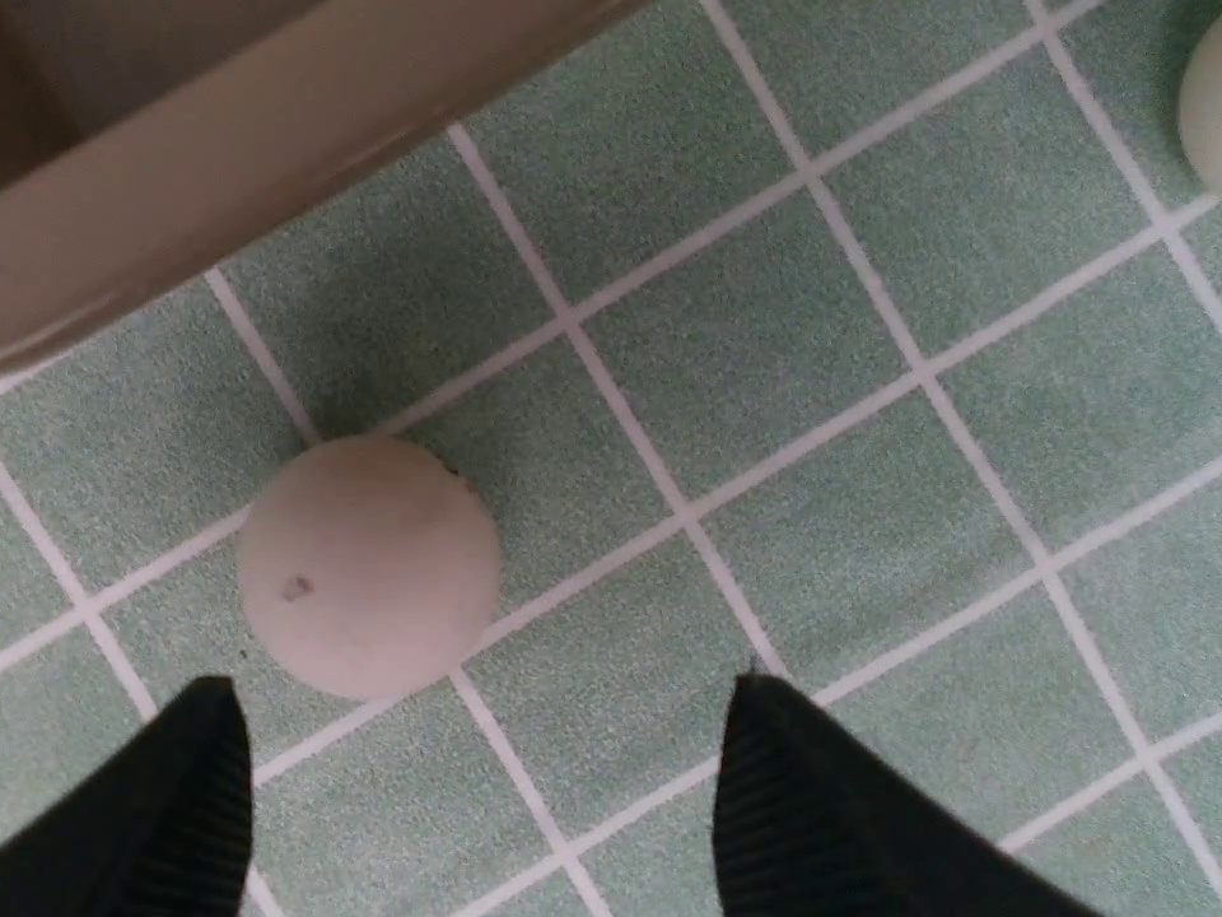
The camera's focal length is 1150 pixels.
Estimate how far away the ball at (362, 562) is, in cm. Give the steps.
Actual size: about 3.7 cm
Edge pixels: (270, 483), (466, 653)
Size in the image = sqrt((466 - 270)^2 + (653 - 483)^2) = 259 px
Depth = focal length * actual size / size in the image = 1150 * 3.7 / 259 = 16.4 cm
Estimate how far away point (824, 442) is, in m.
0.194
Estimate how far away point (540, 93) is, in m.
0.190
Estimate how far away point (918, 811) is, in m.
0.088
